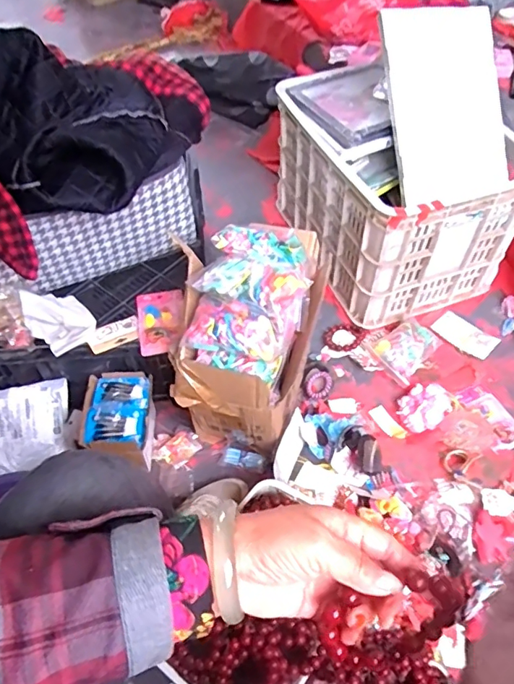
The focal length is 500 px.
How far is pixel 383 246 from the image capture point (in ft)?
2.993

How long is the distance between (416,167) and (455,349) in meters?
0.376

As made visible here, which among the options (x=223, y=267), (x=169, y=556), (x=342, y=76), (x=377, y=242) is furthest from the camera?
(x=342, y=76)

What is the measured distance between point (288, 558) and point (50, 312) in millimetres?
644

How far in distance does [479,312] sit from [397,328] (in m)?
0.229

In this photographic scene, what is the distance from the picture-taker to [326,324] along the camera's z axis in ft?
3.708

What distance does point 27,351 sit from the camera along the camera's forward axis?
826 mm

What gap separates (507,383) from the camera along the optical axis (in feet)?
3.336

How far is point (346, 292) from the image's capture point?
3.747 feet

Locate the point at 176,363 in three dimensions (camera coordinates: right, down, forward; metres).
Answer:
(-0.118, 0.032, 0.735)

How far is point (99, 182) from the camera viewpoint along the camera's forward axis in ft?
2.423

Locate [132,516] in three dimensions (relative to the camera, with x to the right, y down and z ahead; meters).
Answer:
(-0.081, 0.114, 0.322)

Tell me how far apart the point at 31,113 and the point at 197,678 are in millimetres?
792

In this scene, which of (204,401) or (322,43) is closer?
(204,401)

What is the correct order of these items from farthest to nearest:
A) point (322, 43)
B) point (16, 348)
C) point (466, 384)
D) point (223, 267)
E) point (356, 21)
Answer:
point (322, 43) > point (356, 21) > point (466, 384) > point (16, 348) > point (223, 267)

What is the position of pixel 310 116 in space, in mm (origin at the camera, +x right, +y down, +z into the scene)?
(107, -452, 1038)

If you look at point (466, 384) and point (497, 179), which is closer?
point (497, 179)

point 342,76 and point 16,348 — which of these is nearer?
point 16,348

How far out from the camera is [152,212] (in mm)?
854

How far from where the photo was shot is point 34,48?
0.721 m

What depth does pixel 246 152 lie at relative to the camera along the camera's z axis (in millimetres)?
1527

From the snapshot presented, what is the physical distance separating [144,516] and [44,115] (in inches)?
24.75

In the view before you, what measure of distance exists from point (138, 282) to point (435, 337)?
61.1 cm
